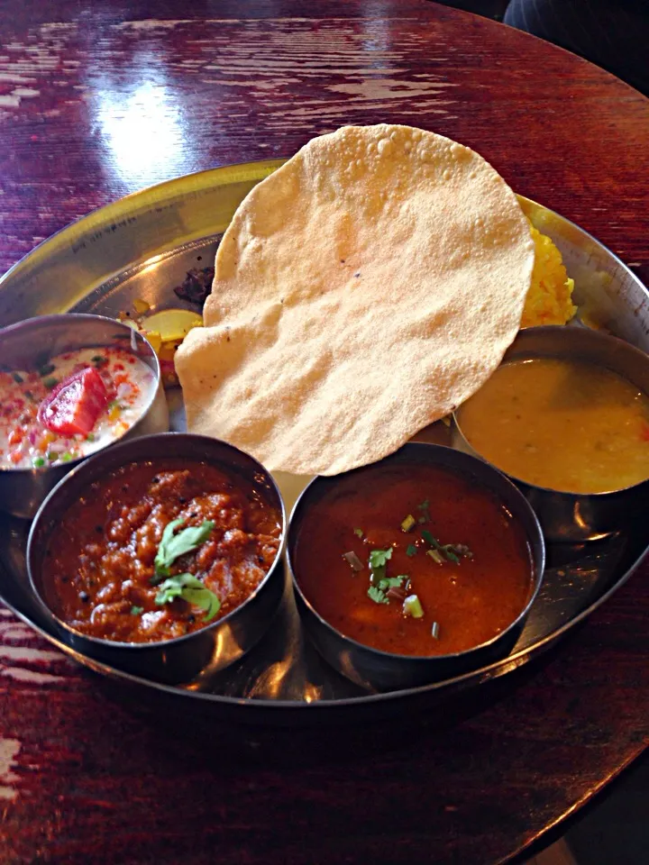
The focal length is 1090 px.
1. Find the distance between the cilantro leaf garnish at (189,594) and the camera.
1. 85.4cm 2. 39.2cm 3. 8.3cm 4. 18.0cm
2
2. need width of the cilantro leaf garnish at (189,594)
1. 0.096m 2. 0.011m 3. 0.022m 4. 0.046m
3
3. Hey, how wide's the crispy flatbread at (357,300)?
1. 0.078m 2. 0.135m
2
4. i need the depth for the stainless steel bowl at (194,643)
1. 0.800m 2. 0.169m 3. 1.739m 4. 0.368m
4
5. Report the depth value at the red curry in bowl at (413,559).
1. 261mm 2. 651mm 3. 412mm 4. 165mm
3
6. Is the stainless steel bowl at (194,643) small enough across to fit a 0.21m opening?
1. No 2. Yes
2
